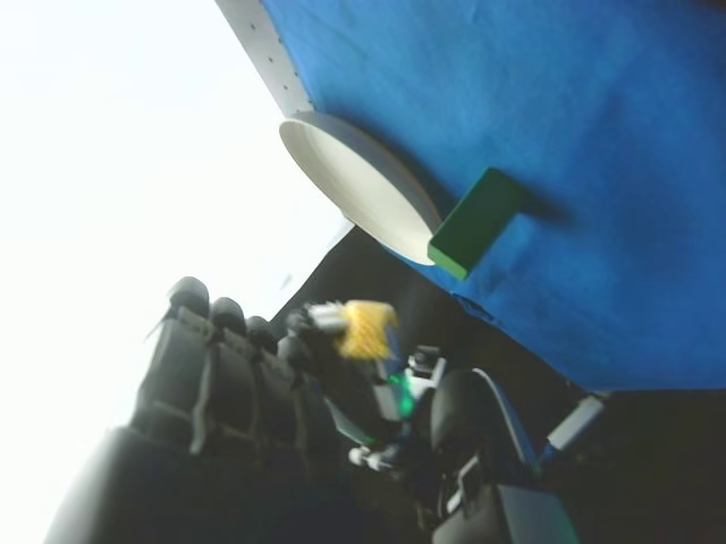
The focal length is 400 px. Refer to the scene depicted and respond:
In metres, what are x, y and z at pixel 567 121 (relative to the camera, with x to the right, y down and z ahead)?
(0.080, -0.076, 0.156)

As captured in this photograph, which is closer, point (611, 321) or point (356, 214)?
point (611, 321)

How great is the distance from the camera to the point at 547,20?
0.125 m

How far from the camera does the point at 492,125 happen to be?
19.0cm

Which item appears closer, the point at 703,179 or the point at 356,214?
the point at 703,179

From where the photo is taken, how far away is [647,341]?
26.8cm

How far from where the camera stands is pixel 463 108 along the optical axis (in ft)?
0.638

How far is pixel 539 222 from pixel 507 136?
6.8cm

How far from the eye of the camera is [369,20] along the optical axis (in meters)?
0.185

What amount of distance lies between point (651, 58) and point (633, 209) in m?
0.074

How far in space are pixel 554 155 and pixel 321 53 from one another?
0.158 m

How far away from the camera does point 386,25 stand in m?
0.180

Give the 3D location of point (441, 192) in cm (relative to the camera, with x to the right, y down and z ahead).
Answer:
(5.2, -8.7, 29.6)

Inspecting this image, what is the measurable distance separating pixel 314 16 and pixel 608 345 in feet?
1.041

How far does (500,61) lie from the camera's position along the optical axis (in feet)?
0.502

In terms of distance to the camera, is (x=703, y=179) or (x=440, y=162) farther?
(x=440, y=162)

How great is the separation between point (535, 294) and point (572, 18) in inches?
9.71

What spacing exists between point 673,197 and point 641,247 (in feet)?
0.140

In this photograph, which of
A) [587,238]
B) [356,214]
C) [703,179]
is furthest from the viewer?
[356,214]

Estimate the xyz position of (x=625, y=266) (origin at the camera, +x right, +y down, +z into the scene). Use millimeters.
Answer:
(142, -23, 215)

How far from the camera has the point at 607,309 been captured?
0.894ft

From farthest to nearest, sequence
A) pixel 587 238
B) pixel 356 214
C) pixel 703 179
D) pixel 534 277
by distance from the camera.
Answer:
1. pixel 356 214
2. pixel 534 277
3. pixel 587 238
4. pixel 703 179

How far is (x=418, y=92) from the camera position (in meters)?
0.208
